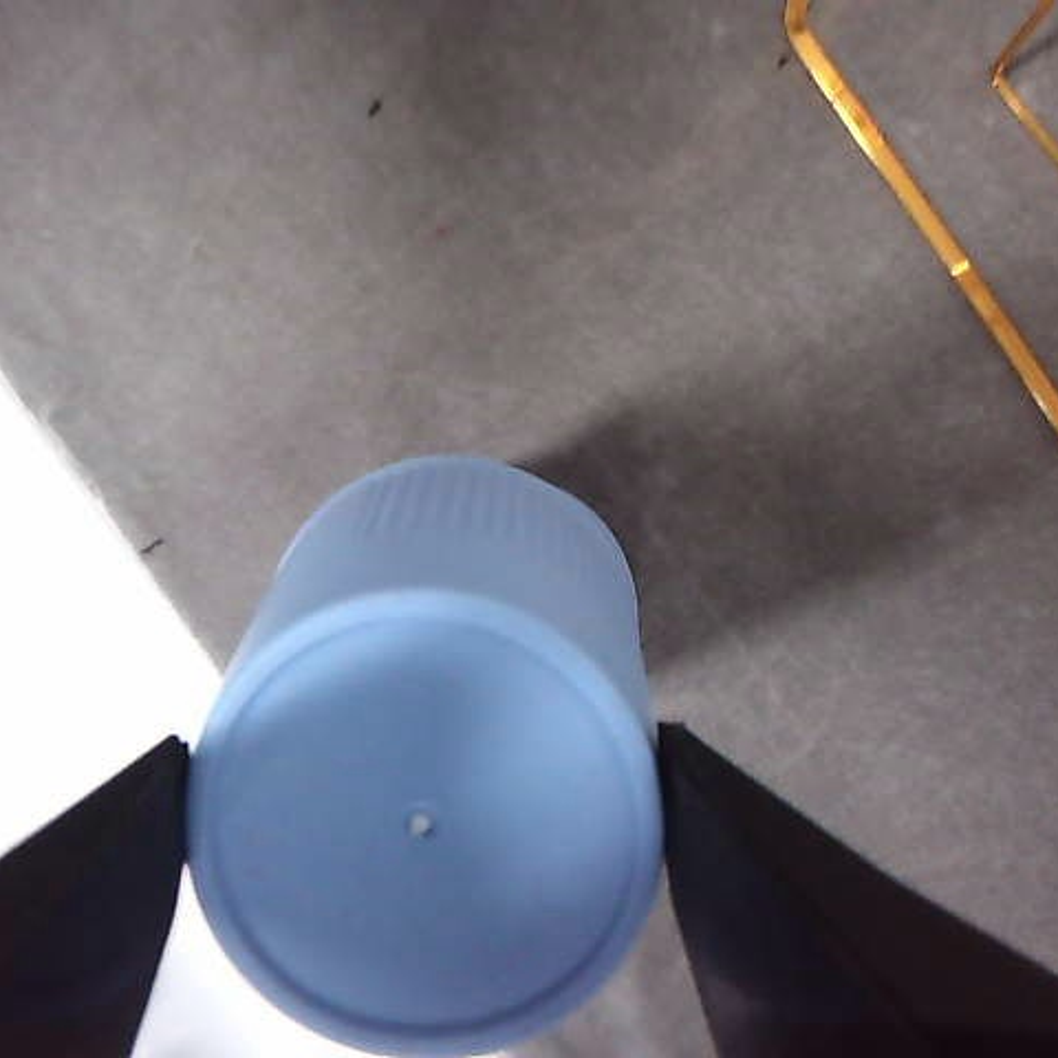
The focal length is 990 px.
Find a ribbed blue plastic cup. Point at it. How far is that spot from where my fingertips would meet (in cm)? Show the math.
Where the fingertips would meet: at (426, 764), depth ≈ 12.3 cm
Ribbed blue plastic cup: at (428, 794), depth ≈ 12.2 cm
Forward = object depth - fingertip depth = 12.2 - 12.3 = -0.1 cm
Right of the fingertips ≈ 0.0 cm
Down from the fingertips ≈ 0.3 cm
Distance = √(forward² + right² + down²) = √((-0.1)² + 0.0² + 0.3²) = 0.3 cm
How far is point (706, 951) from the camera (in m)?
0.105
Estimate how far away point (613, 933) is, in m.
0.122
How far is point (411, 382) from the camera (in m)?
0.320
